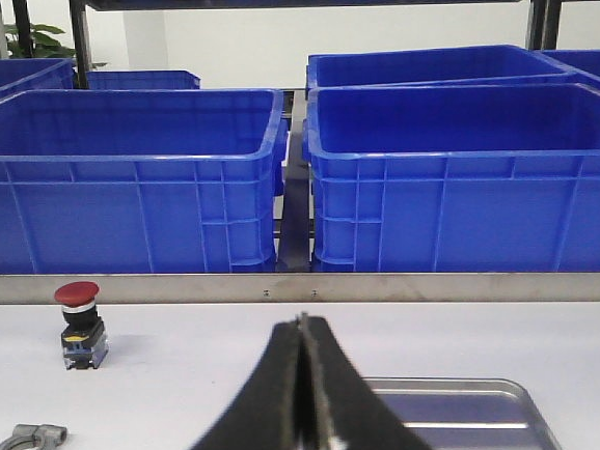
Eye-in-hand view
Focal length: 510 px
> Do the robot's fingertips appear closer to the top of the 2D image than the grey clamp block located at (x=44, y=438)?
Yes
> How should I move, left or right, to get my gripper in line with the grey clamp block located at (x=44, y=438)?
Left
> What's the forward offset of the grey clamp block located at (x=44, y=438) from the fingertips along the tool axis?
202mm
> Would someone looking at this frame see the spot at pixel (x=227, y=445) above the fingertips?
No
